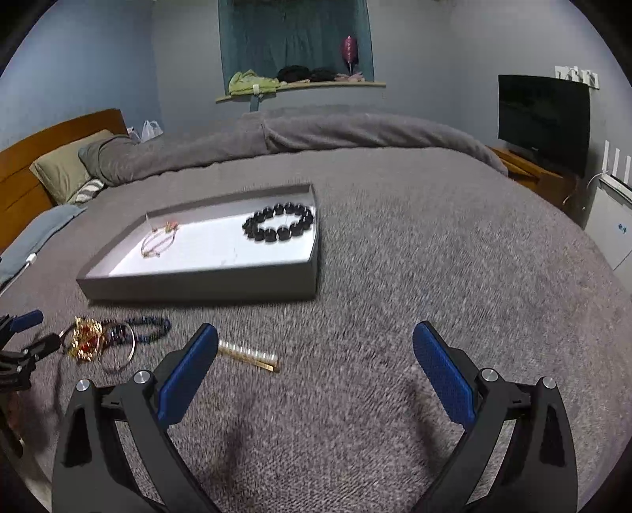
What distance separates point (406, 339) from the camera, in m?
The z-distance from the camera to point (406, 339) is 0.149m.
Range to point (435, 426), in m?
The camera's distance to point (435, 426) comes out to 0.102m.
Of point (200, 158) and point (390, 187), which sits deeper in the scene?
Measured from the camera, the farther of point (200, 158) and point (390, 187) is point (200, 158).
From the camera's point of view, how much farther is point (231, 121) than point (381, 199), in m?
How much farther point (231, 121) is than point (381, 199) from the camera: 0.792m.
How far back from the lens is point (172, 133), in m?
Point (172, 133) has a depth from the camera of 1.200m.
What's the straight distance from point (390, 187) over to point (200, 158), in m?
Between point (390, 187) and point (200, 158), the distance is 0.705m.
